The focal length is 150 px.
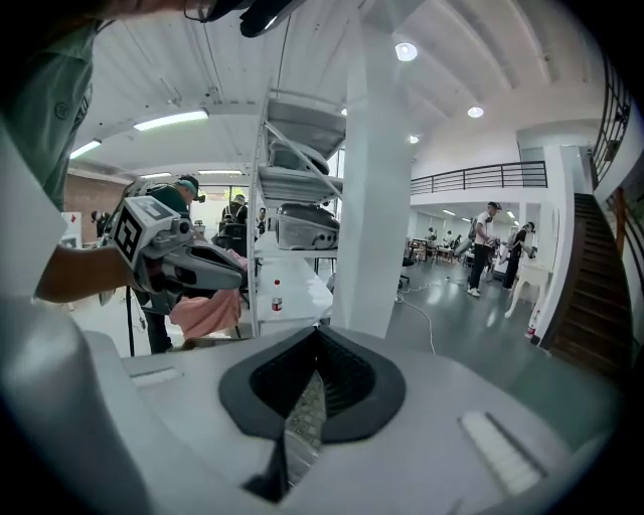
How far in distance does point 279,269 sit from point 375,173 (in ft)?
5.227

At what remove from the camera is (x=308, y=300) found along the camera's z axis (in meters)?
1.142

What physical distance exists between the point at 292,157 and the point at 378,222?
24.34 inches

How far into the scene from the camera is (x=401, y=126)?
1.762ft

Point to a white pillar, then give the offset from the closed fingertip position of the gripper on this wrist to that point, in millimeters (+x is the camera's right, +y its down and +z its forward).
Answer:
[375,191], offset (234, -301, 461)

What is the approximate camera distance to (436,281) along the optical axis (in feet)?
8.963

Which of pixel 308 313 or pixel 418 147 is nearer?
pixel 308 313

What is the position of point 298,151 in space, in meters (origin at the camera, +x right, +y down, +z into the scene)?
(-0.110, -0.531, 0.703)

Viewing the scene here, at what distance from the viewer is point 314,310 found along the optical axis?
100.7 cm

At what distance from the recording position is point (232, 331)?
1.325 meters

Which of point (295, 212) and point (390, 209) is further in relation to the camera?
point (295, 212)

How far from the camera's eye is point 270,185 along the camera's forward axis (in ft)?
3.382

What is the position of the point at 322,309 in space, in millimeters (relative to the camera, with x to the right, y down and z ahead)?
(21, 399, 1029)

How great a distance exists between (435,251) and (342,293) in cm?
611.3

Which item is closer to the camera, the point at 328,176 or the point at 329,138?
the point at 328,176

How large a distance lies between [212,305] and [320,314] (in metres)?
0.860

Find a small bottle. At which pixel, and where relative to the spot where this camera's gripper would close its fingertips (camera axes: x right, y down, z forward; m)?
[277, 301], offset (-0.257, 0.250, 0.798)

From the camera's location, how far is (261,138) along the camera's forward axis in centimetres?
62.7

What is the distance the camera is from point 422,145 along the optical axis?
212.63 inches
